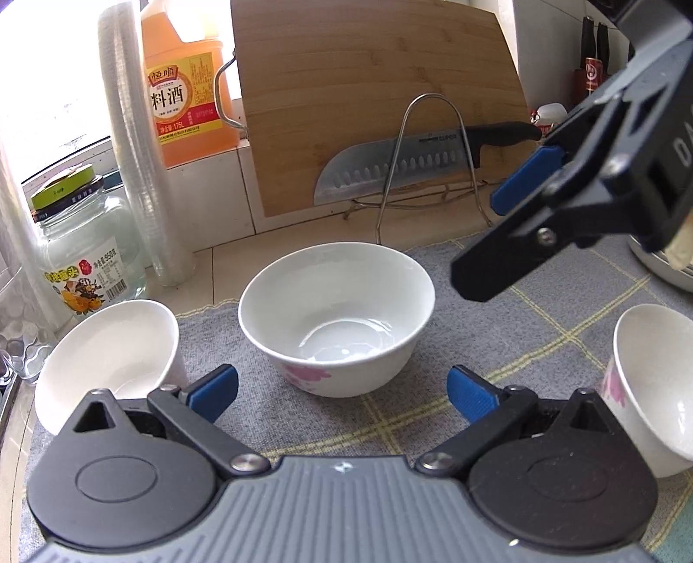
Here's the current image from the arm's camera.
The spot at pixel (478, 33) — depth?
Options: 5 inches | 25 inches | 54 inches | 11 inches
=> 11 inches
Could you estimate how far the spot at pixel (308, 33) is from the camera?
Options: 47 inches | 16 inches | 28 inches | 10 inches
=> 10 inches
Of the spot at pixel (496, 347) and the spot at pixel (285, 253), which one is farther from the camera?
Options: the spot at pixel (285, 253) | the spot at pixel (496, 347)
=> the spot at pixel (285, 253)
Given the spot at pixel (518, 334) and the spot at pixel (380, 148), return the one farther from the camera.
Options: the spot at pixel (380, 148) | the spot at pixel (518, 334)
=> the spot at pixel (380, 148)
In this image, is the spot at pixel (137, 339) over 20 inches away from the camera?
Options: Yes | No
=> No
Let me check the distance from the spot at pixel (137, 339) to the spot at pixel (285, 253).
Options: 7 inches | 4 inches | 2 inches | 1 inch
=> 7 inches
